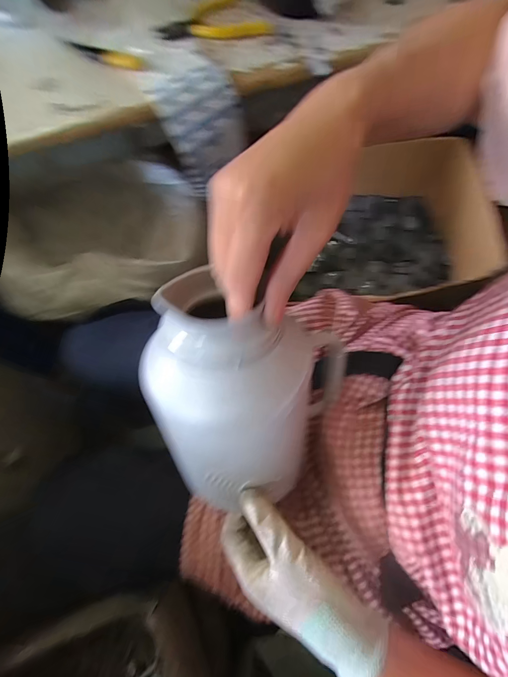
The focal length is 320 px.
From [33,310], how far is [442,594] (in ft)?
2.260

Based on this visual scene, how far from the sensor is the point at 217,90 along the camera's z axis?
0.446 meters

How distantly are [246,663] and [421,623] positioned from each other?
0.327 meters

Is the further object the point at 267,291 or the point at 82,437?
the point at 82,437

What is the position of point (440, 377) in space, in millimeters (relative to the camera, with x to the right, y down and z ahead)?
(138, 29, 233)

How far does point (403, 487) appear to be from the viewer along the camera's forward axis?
262 millimetres

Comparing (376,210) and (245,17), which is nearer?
(245,17)

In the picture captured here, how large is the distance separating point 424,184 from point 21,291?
32.66 inches

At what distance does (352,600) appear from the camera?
250 mm

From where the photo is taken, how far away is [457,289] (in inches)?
20.36

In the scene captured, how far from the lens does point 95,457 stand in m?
0.595

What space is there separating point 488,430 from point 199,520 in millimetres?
287

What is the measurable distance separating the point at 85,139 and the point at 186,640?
690mm

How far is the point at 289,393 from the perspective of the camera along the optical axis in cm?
21.5

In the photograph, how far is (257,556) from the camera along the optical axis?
0.922ft

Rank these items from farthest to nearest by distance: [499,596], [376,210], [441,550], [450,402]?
[376,210] > [441,550] > [450,402] > [499,596]

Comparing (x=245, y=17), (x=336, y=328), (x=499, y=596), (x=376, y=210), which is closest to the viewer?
(x=499, y=596)

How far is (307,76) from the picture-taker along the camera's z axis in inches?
18.28

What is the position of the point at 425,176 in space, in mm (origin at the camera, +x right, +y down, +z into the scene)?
(374, -353, 686)

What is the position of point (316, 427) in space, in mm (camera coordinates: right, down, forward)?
(76, 108, 382)

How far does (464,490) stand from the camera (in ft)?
0.656

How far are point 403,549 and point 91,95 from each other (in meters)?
0.663

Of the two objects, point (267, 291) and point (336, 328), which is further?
point (336, 328)
